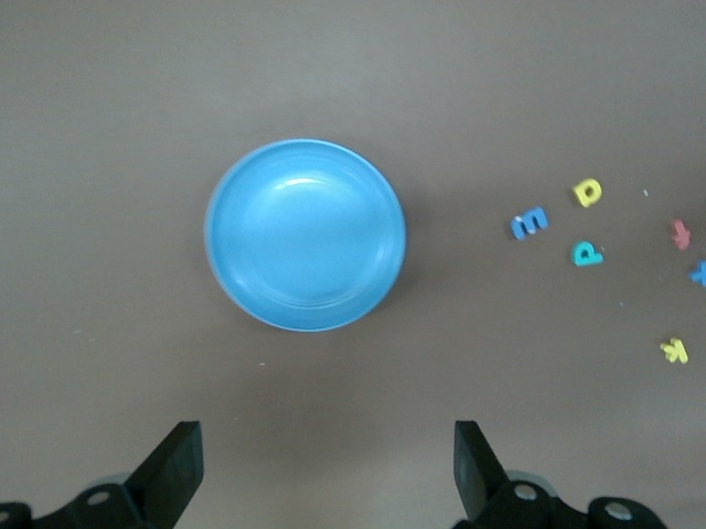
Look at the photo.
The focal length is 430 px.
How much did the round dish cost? Can't tell from the photo.
Give me the range from the camera to the blue plate at 306,234. Report lengths in inches. Roughly is fine. Leave out the unit. 18
How far would I have to move to get from the blue plate at 306,234 to the surface at 152,412 in a straight line in inches? Roughly is fine. Leave out the unit. 11
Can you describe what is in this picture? A round dish and several small colourful letter-shaped pieces lie on a plain grey-brown surface, with two black gripper fingers at the bottom edge.
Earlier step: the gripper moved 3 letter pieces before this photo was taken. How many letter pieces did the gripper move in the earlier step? 3 letter pieces
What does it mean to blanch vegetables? Boil them briefly, then cool them quickly.
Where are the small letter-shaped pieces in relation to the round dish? They are scattered to the right of the dish.
